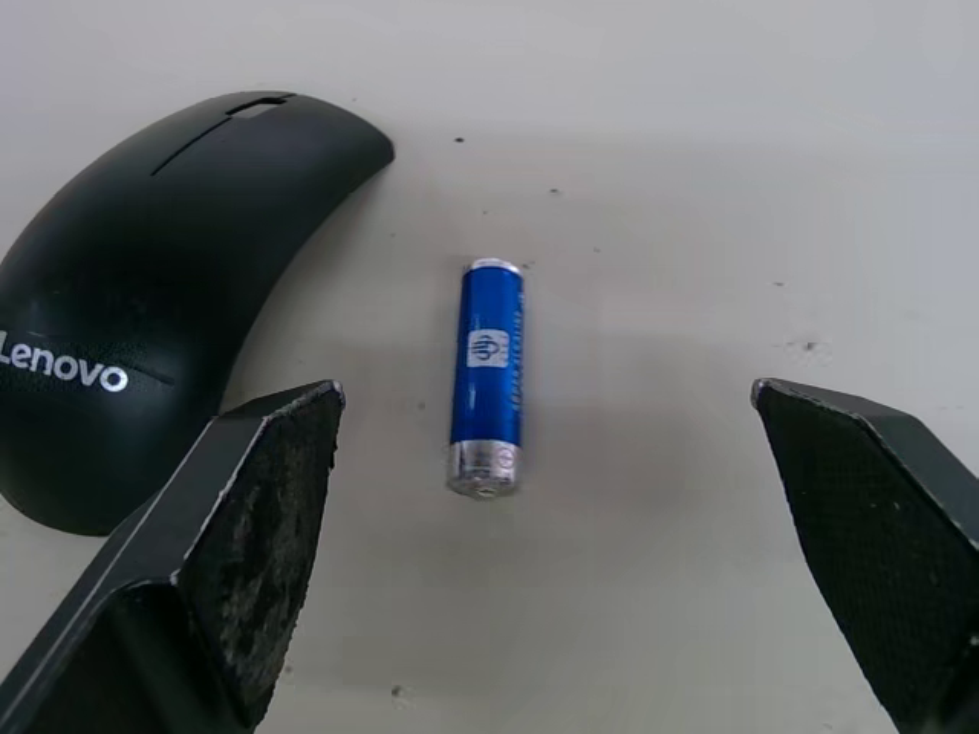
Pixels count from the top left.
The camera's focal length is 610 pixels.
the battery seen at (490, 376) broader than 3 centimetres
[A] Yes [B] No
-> B
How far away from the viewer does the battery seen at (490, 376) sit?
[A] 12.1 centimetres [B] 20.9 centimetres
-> A
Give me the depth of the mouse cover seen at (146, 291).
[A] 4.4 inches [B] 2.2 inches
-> A
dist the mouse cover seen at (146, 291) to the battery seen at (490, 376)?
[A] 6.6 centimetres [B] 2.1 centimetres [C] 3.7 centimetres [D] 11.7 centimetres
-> A
